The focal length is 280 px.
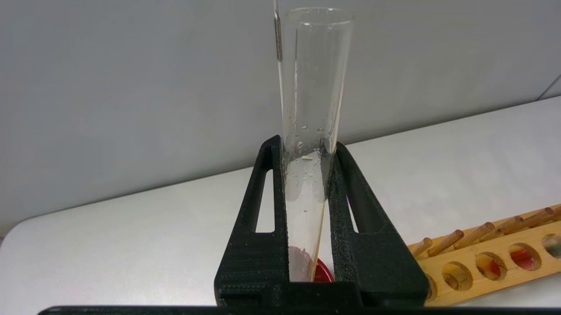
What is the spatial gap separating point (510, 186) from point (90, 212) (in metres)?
0.55

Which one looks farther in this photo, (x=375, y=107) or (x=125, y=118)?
(x=375, y=107)

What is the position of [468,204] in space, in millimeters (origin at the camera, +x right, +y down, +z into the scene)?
(232, 60, 341)

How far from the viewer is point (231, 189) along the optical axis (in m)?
0.38

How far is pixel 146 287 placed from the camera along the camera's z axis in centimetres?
32.0

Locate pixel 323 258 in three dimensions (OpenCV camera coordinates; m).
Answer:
(0.050, 0.114, 0.311)

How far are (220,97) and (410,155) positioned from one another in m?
0.26

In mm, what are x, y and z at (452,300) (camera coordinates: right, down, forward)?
(131, 109, 210)

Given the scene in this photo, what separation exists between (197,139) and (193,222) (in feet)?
0.35

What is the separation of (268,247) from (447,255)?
0.21m

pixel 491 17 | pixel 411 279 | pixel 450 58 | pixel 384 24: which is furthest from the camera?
pixel 450 58

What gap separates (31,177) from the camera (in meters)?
0.32

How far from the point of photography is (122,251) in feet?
1.13

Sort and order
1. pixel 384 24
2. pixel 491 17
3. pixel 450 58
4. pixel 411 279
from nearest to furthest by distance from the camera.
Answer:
pixel 411 279
pixel 384 24
pixel 491 17
pixel 450 58

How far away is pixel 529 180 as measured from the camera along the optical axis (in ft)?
1.16

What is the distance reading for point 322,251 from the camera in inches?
12.46

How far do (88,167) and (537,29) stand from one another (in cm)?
54.6

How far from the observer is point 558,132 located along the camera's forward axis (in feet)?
1.28

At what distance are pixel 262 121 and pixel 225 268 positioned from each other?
277mm

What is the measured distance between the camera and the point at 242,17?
0.24 meters

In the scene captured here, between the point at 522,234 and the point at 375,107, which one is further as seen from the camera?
the point at 375,107

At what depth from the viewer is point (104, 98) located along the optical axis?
0.872ft

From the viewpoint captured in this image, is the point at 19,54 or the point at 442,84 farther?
the point at 442,84
